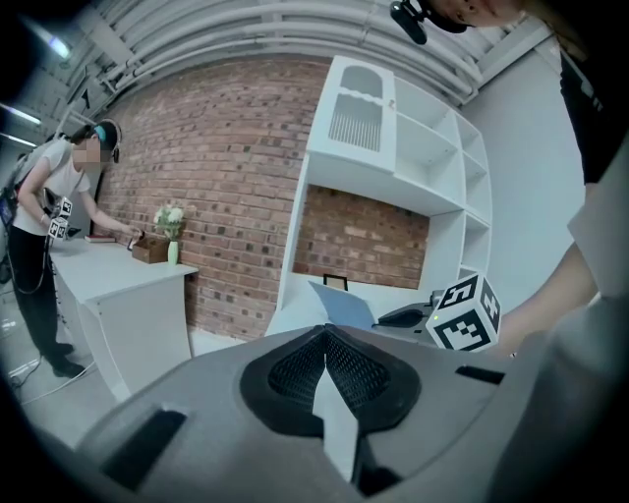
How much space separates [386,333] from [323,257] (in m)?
0.548

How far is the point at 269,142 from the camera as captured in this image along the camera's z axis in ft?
2.245

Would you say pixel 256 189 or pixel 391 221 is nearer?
pixel 256 189

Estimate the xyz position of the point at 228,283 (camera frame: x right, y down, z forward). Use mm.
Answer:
(-472, 171, 702)

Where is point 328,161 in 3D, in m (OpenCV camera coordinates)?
(0.033, -0.293, 0.444)

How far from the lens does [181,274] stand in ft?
1.832

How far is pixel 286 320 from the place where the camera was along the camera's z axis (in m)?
0.386

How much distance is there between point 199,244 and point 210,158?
1.608 feet

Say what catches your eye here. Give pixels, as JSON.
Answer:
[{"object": "raised leaf", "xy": [344, 304]}]

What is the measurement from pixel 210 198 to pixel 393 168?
85.9cm

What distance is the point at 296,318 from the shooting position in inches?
16.02

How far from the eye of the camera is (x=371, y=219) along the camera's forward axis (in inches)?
29.57

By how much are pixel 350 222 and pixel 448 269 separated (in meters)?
0.522

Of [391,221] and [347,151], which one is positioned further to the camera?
[391,221]

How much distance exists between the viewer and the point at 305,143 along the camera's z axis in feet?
2.304

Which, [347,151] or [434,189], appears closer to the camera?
[347,151]

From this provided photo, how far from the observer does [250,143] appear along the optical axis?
67.4 centimetres

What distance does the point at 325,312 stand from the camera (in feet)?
1.589
